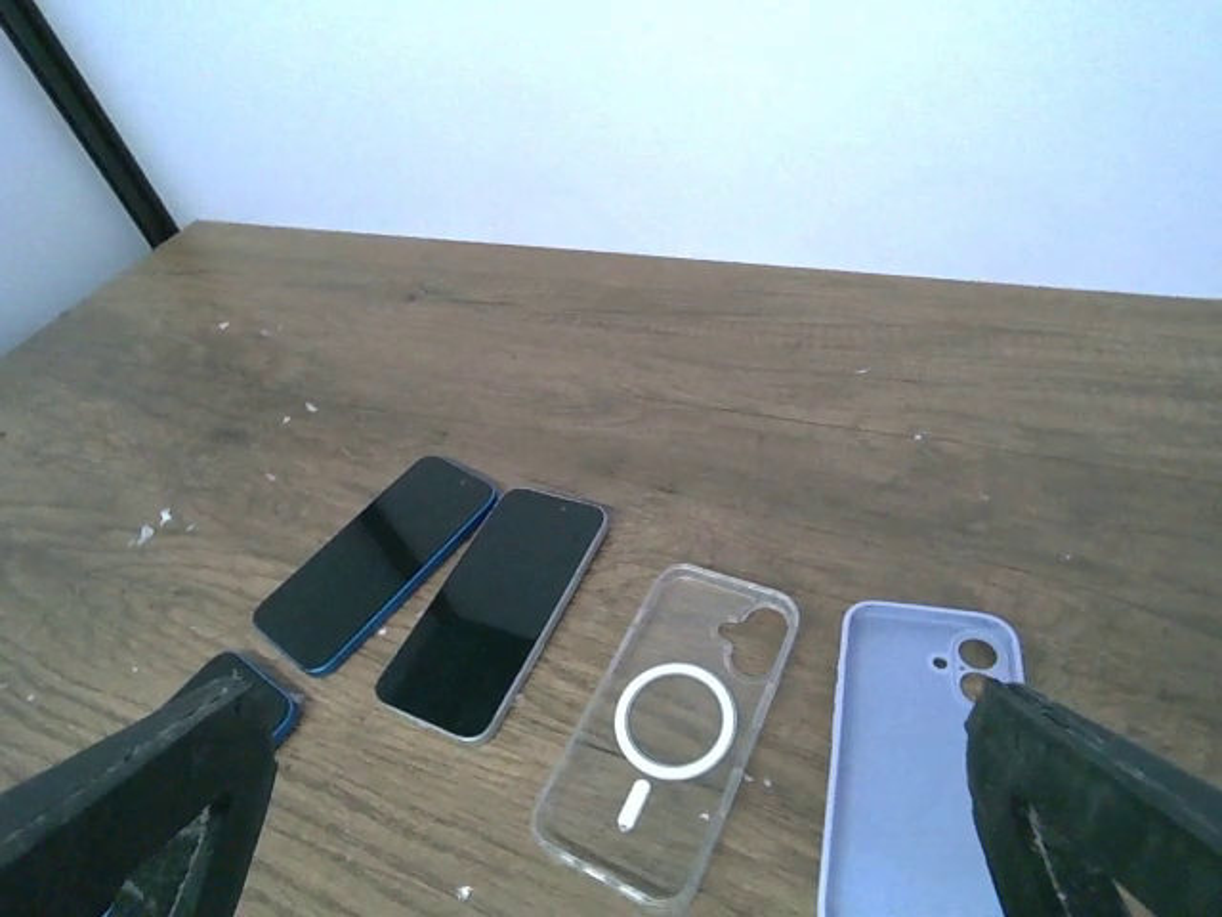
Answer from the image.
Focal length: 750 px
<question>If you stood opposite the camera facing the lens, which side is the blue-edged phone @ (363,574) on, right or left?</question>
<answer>right</answer>
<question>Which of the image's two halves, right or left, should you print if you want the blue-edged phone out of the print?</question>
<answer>right</answer>
